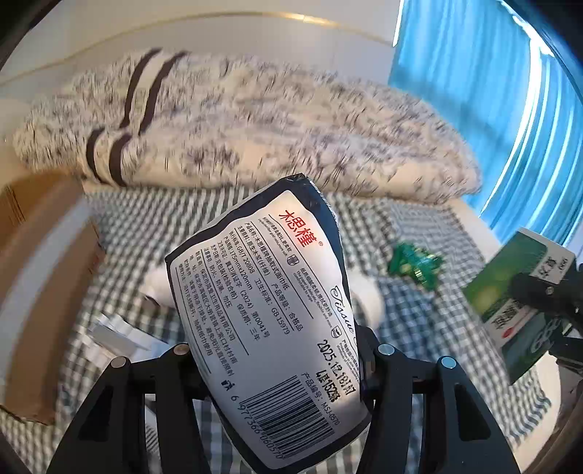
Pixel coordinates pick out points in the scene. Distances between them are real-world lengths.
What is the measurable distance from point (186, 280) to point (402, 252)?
0.319 m

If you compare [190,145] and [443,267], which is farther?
[190,145]

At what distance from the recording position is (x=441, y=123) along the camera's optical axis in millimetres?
548

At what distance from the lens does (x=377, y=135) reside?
0.495m

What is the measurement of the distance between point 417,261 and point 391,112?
1.693 feet

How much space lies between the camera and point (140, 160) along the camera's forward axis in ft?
1.159

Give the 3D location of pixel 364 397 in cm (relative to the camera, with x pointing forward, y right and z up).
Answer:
(6.1, 2.8, -5.1)

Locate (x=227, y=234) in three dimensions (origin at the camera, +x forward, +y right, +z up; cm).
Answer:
(8.6, -2.2, 0.6)

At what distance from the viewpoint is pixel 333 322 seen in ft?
0.230

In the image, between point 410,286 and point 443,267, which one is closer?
point 410,286

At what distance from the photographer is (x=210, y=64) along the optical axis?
510mm

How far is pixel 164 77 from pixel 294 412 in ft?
2.649

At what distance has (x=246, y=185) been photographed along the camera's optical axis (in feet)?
1.311

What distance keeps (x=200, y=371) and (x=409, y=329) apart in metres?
0.255

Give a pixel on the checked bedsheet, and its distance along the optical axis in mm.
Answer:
(408,321), 241 mm

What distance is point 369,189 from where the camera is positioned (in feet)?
1.407

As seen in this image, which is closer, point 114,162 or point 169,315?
point 169,315

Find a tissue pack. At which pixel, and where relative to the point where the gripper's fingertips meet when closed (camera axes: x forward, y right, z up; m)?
[270, 321], offset (-0.061, -0.004, 0.012)

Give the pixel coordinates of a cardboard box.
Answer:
(44, 292)

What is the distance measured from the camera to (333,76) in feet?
1.831
